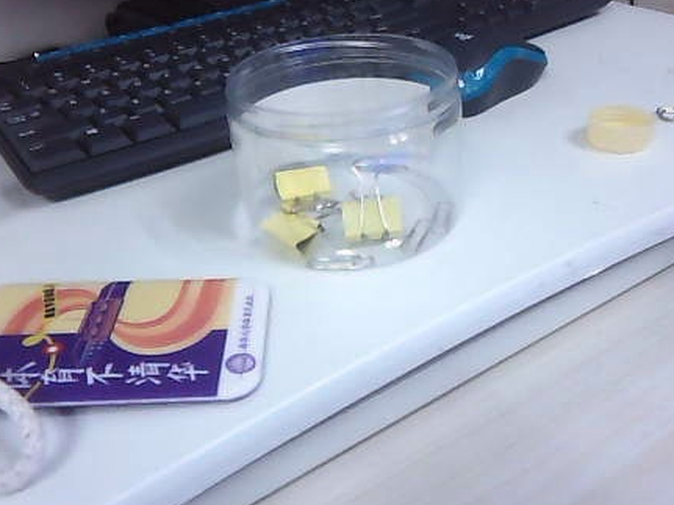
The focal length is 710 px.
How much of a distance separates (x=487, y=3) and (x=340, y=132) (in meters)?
0.299

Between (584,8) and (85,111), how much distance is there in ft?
1.195

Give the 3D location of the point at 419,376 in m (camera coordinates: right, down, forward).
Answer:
(0.033, 0.049, 0.277)

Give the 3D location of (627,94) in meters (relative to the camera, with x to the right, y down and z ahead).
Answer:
(0.174, -0.094, 0.424)

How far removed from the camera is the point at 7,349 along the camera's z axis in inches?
10.21

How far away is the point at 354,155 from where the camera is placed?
0.280m

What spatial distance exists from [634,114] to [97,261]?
280mm

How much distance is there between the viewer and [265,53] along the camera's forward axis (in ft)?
1.061

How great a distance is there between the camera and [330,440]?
0.266 m

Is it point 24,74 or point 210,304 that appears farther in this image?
point 24,74

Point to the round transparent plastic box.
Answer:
(254,149)

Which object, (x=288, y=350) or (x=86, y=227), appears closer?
(x=288, y=350)

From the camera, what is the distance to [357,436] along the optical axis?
279 mm

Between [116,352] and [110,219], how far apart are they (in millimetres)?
113

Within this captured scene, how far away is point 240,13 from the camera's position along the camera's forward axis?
513 mm

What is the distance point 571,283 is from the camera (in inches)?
11.80

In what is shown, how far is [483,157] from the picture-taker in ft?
1.229

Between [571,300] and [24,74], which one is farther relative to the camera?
[24,74]
